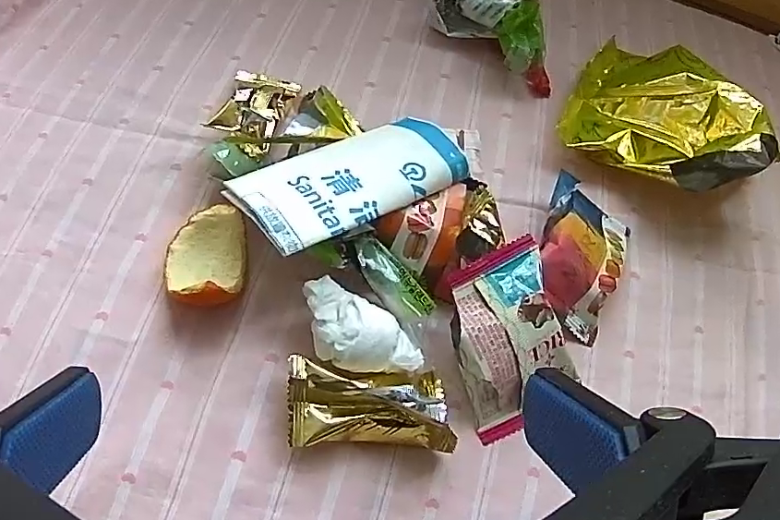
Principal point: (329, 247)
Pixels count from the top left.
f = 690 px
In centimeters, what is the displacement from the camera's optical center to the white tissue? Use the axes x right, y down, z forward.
(1.6, 5.7, 30.4)
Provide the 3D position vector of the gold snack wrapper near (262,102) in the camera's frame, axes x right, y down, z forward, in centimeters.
(-3.1, -5.8, 37.8)
